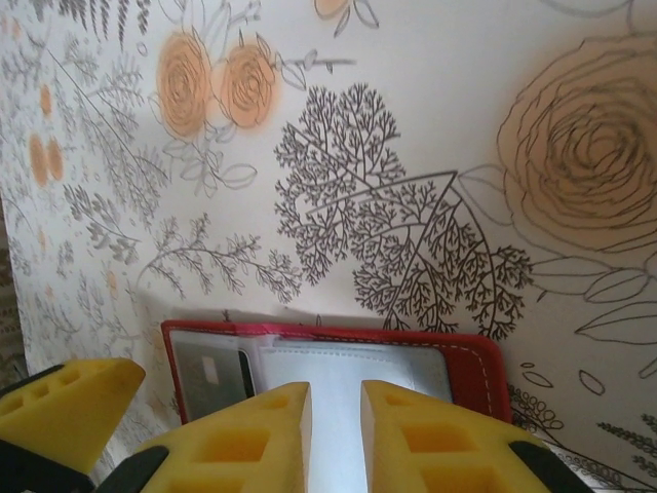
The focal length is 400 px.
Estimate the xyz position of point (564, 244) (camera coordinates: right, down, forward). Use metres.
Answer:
(0.047, 0.000, 0.080)

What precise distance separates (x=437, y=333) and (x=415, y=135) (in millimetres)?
50

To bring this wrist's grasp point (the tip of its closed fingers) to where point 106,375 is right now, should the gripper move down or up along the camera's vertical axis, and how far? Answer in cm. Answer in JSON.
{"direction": "down", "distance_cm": 2.7}

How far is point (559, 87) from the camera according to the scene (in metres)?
0.076

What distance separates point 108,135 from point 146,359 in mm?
126

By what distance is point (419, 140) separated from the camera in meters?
0.097

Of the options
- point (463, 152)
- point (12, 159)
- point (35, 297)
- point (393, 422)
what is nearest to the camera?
point (393, 422)

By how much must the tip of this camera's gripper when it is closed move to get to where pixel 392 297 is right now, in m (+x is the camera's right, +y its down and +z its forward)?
(0.016, -0.022, 0.017)

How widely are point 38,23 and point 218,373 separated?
10.03 inches

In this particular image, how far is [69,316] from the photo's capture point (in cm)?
31.5

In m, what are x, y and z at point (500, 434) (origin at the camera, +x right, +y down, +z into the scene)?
(0.027, 0.031, 0.065)

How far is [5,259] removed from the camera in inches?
18.98

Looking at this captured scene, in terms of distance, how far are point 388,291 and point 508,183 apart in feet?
0.138

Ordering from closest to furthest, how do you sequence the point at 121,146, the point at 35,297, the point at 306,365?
the point at 306,365 < the point at 121,146 < the point at 35,297

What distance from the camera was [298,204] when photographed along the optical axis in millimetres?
127

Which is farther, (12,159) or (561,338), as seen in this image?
(12,159)

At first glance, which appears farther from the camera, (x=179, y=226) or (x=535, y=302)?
(x=179, y=226)

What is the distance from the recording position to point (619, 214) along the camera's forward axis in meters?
0.073

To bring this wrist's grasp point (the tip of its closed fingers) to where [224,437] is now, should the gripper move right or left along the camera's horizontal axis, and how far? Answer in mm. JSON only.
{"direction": "left", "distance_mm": 20}

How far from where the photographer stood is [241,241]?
15.0 centimetres

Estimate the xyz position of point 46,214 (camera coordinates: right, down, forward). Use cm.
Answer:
(-22.2, -2.5, 30.9)

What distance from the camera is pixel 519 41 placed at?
7.9 cm

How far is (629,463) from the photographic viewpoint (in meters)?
0.079

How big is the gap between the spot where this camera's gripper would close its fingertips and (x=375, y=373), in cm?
2.4

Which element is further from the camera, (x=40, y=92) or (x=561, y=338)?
(x=40, y=92)

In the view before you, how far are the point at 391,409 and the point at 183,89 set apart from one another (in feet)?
0.472
